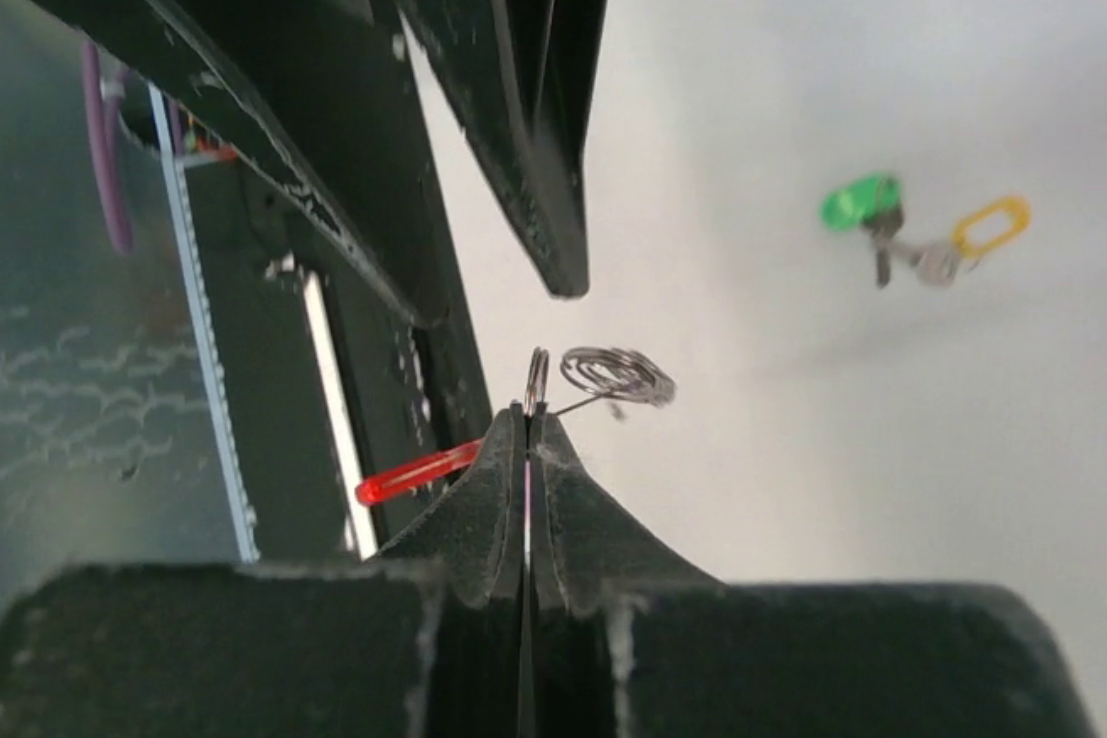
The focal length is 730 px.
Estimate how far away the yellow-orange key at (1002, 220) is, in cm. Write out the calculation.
Physical size ≈ 4.9 cm
Edge pixels: (957, 247), (1027, 206)
Size in pixels = √((1027 - 957)² + (247 - 206)²) = 81 px
Depth = focal length × physical size / size in pixels = 730 × 4.9 / 81 = 44.2 cm
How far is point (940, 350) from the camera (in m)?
0.425
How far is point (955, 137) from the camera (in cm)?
43.6
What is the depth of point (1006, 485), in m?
0.417
